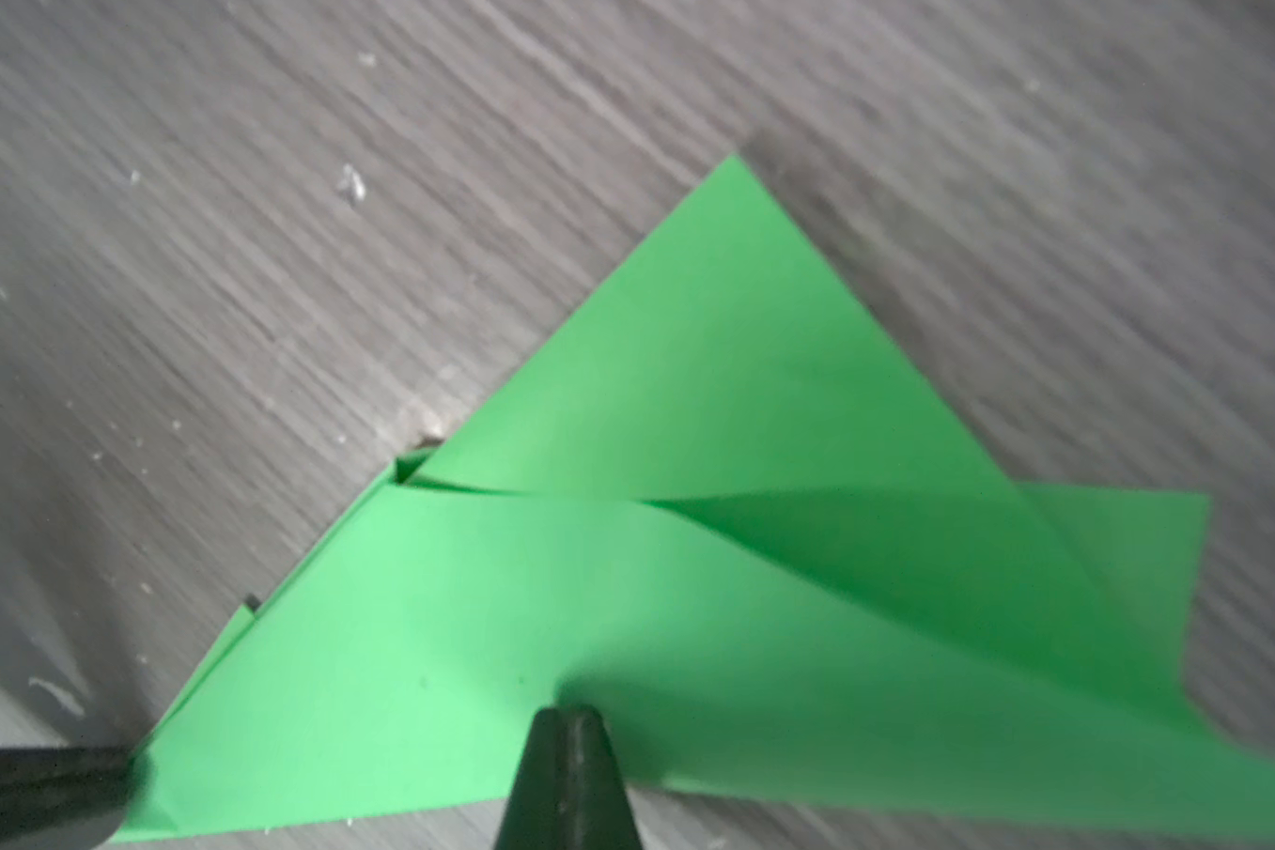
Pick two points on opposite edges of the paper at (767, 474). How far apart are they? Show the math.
True size ≈ 7.5 cm
Edge pixels: (765, 799), (769, 195)
Size in pixels = √((769 - 765)² + (799 - 195)²) = 604 px
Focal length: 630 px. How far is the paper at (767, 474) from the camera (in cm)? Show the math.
Distance = focal length · true size / size in pixels = 630 · 7.5 / 604 = 7.8 cm
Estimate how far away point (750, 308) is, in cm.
7.4
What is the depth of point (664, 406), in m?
0.079
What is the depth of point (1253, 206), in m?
0.061
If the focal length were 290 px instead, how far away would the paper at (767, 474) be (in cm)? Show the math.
Distance = focal length · true size / size in pixels = 290 · 7.5 / 604 = 3.6 cm
